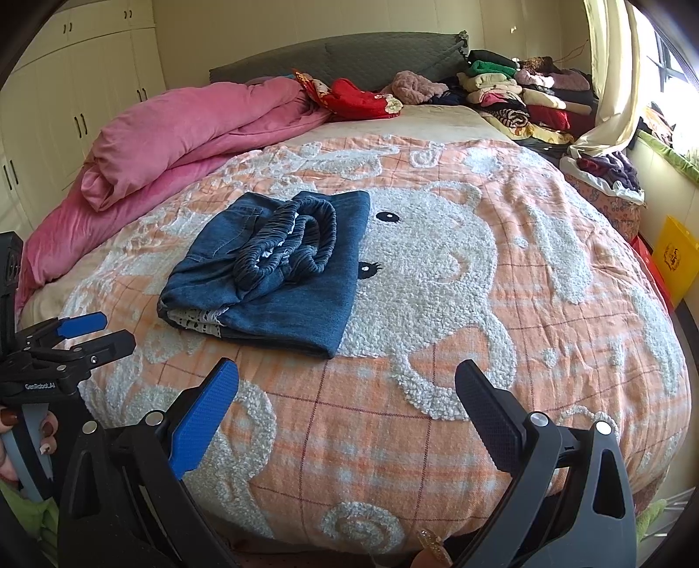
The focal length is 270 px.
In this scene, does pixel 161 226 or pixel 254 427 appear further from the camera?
pixel 161 226

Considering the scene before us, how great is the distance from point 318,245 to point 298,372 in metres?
0.123

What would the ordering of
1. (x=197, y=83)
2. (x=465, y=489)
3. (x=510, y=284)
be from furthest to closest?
(x=197, y=83) → (x=510, y=284) → (x=465, y=489)

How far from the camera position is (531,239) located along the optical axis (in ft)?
0.854

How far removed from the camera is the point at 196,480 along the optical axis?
0.158 meters

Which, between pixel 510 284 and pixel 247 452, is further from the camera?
pixel 510 284

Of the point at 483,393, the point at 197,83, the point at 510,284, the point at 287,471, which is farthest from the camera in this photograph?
the point at 197,83

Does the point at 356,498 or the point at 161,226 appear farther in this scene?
the point at 161,226

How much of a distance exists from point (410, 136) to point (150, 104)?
73.1 cm

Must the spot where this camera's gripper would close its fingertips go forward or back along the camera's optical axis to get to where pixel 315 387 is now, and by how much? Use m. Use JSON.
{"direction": "forward", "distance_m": 0.059}

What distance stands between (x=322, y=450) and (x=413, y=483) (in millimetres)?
66

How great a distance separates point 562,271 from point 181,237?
0.538 meters

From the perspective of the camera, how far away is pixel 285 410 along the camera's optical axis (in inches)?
7.05

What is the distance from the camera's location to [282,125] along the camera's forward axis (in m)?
0.855

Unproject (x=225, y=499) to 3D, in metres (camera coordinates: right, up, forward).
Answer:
(-0.099, -0.172, 0.151)

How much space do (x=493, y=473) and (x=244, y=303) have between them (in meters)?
0.240

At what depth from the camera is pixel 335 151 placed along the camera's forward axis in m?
0.594

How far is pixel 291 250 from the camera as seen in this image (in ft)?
0.761

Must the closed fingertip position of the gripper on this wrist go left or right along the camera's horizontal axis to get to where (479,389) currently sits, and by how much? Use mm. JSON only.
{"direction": "right", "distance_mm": 47}

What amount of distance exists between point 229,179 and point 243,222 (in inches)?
12.48

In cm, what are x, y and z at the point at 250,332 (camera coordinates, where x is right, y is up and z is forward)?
(-7.5, -3.5, 20.0)

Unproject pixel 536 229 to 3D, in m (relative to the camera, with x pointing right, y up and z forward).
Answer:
(0.237, 0.073, 0.268)

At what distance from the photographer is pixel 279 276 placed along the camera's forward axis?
22.7 centimetres

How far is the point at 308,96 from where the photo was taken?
1037 mm

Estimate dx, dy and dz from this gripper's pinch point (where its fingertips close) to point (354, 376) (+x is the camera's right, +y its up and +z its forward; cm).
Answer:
(0.5, -2.8, 6.0)

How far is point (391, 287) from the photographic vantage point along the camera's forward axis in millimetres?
240

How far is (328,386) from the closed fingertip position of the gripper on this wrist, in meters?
0.070
